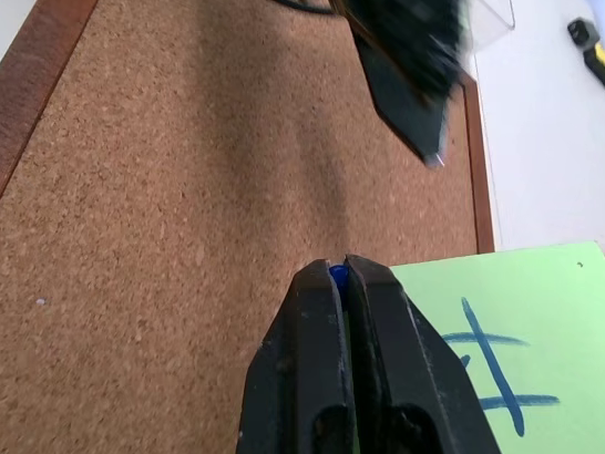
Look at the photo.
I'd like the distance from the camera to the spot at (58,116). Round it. Roughly 6in.
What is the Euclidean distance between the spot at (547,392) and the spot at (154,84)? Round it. Roughly 7in.
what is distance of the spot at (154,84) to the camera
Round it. Roughly 7in.
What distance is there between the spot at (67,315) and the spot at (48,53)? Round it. Roughly 4in.
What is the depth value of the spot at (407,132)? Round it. Roughly 5in.
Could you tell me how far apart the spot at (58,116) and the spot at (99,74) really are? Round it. Roughly 1in.
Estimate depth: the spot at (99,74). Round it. Roughly 7in.
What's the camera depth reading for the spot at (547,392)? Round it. Roughly 4in.
